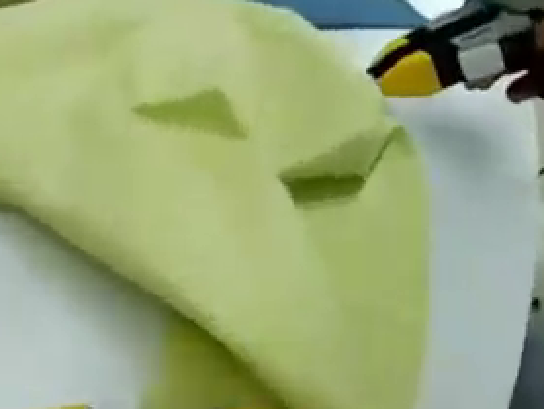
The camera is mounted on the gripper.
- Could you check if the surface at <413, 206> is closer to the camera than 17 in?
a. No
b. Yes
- b
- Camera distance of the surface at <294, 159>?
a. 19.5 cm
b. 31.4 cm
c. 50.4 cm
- a
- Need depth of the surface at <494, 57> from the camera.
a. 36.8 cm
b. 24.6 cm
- b
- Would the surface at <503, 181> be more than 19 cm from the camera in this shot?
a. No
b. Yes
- b
